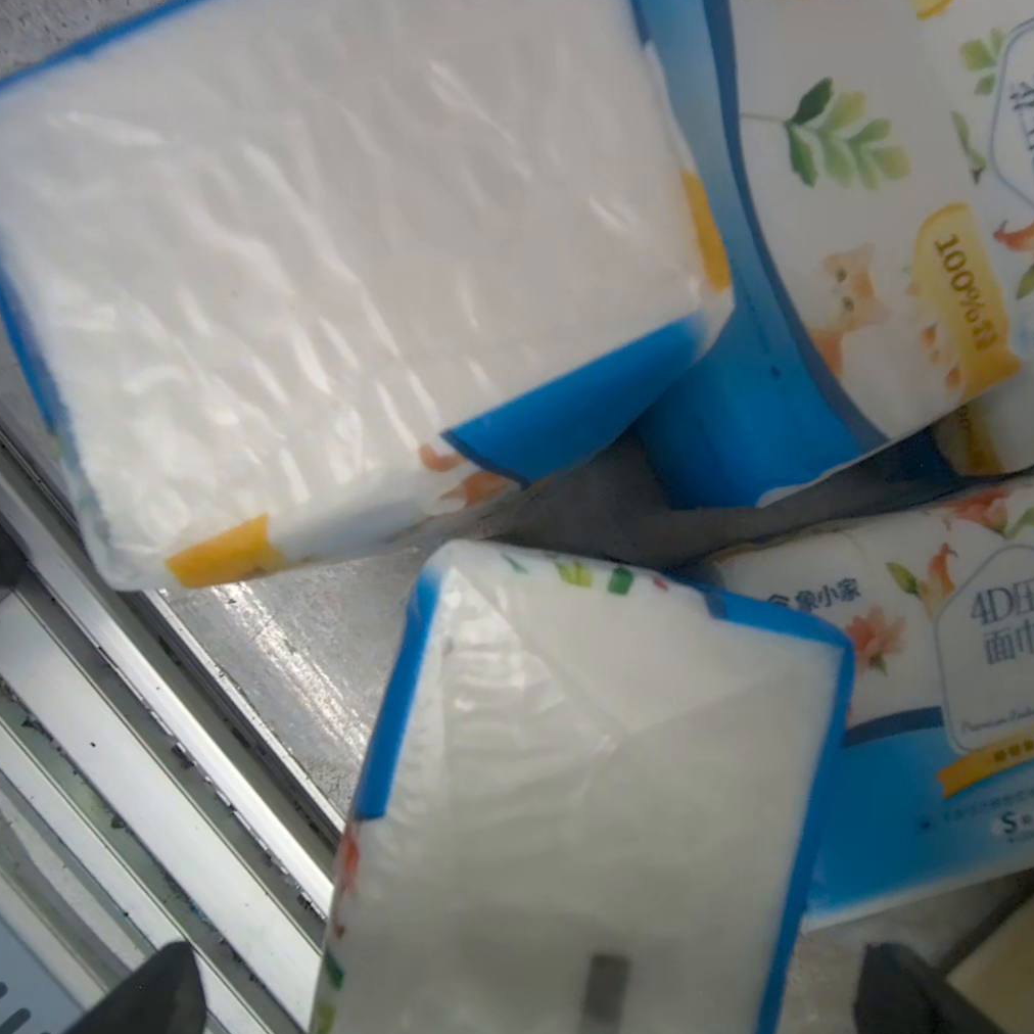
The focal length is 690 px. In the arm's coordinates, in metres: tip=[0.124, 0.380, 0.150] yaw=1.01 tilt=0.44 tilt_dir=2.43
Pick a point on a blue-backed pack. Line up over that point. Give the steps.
Blue-backed pack: pixel (585, 817)
Going straight down, the gripper lands at: (549, 970)
Gap right in the image ≈ 0.006 m
Gap up in the image ≈ 0.021 m
Image right, in the arm's axes = (cos(yaw), sin(yaw)) = (cos(1.01), sin(1.01)) = (0.532, 0.847)
Image up, in the arm's axes = (-sin(yaw), cos(yaw)) = (-0.847, 0.532)
Move = gap right * image right + gap up * image up = 0.006 * (0.532, 0.847) + 0.021 * (-0.847, 0.532) = (-0.015, 0.016) m
Goal = tip + move = (0.124, 0.380) + (-0.015, 0.016) = (0.109, 0.396) m
Length of the move = sqrt((-0.015)^2 + 0.016^2) = 0.022 m
Already lined up (within 0.02 m)? 0.022 >= 0.02, so no
